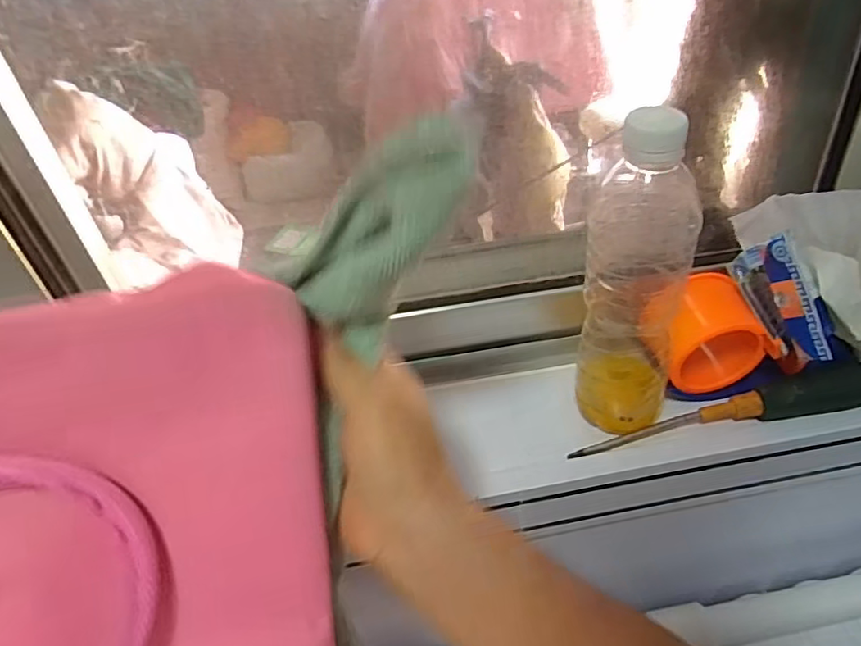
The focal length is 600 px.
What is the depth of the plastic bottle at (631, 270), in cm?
39.0
